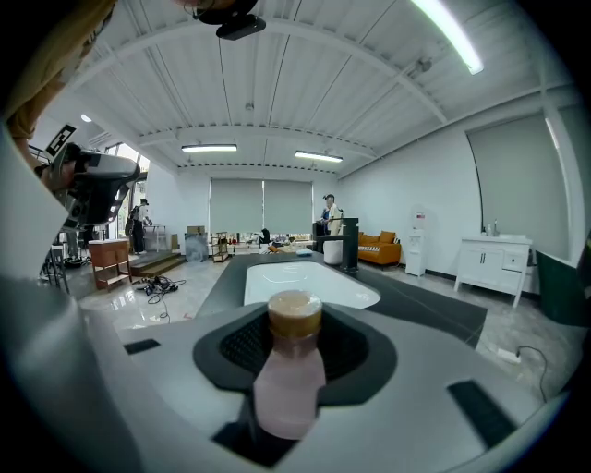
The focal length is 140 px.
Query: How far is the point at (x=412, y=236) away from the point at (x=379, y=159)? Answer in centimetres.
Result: 214.0 centimetres
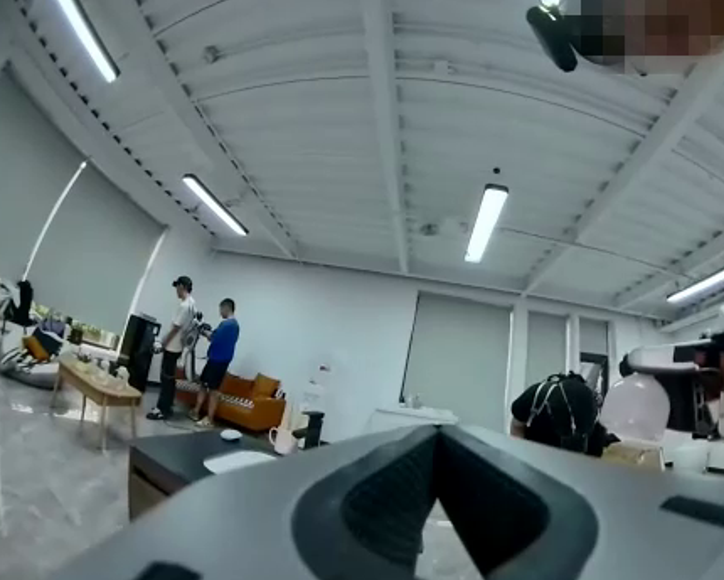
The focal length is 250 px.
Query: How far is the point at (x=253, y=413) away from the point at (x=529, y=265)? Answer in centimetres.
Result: 404.6 centimetres
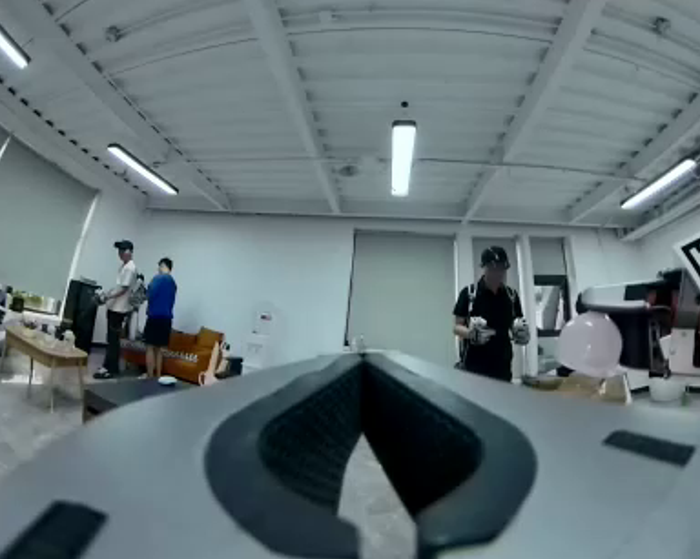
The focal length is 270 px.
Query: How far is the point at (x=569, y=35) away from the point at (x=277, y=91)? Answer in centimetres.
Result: 212.9 centimetres
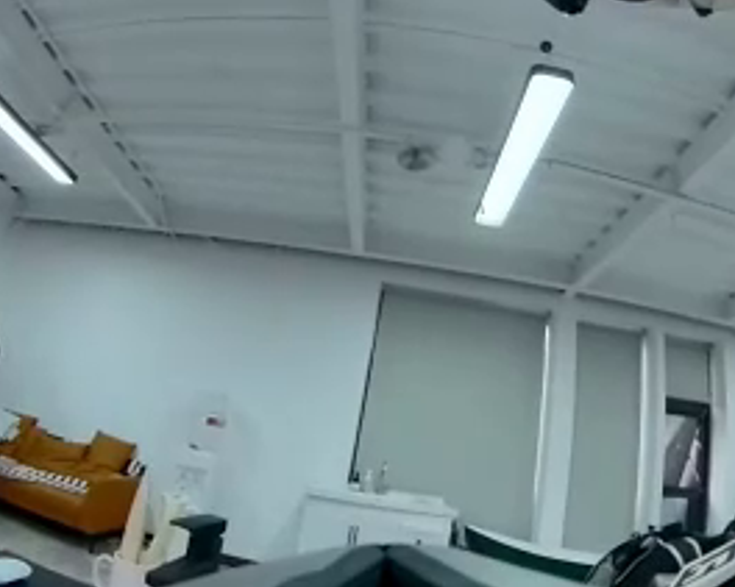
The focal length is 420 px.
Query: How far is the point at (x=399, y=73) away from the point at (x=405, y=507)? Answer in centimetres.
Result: 248.7 centimetres
